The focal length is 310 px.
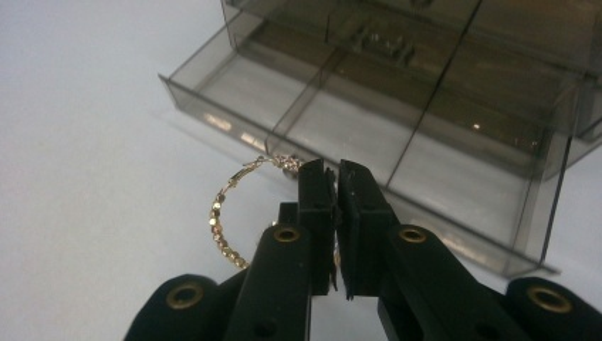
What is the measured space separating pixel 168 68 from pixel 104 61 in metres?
0.052

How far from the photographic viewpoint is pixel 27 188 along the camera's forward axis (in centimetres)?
18.2

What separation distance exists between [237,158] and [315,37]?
90 millimetres

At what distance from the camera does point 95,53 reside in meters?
0.244

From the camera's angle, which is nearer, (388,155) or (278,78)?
(388,155)

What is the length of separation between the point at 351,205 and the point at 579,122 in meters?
0.140

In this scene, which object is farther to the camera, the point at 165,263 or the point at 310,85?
the point at 310,85

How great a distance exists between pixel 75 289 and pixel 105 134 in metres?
0.098

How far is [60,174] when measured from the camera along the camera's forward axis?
18.7cm

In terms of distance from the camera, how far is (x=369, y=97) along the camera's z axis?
0.713 ft

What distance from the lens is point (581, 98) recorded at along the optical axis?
0.137 metres

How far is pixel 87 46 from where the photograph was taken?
0.812ft

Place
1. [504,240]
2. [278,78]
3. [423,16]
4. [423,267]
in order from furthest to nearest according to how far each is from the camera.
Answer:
[278,78], [504,240], [423,16], [423,267]

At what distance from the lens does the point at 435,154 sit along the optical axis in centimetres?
19.5

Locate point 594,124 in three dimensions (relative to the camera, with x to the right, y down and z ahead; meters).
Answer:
(0.137, -0.021, 0.143)

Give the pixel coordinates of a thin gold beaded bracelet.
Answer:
[215, 219]

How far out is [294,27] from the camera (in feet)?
0.642

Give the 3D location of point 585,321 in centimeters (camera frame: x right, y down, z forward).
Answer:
(4.8, 2.5, 5.2)
